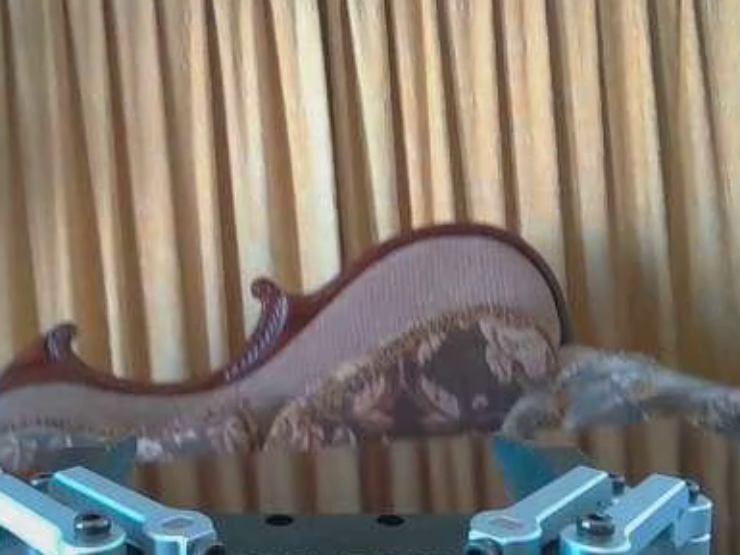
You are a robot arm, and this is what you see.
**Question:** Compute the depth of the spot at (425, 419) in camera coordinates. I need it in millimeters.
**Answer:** approximately 1765 millimeters

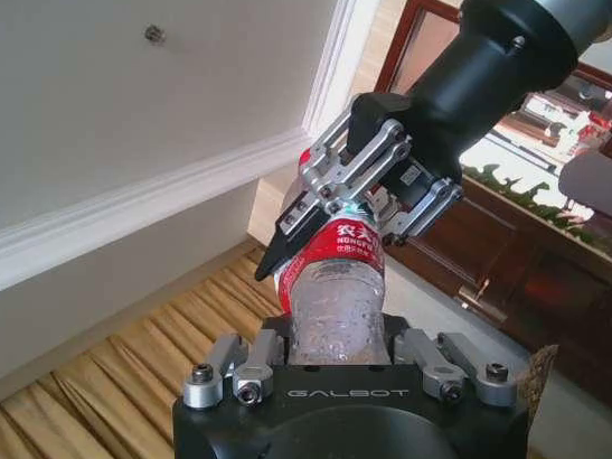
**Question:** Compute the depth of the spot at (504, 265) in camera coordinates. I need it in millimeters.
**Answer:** approximately 1978 millimeters

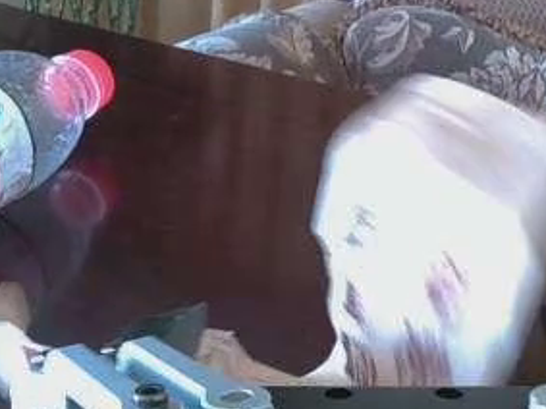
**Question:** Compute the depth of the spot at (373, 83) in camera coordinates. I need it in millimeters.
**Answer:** approximately 1410 millimeters

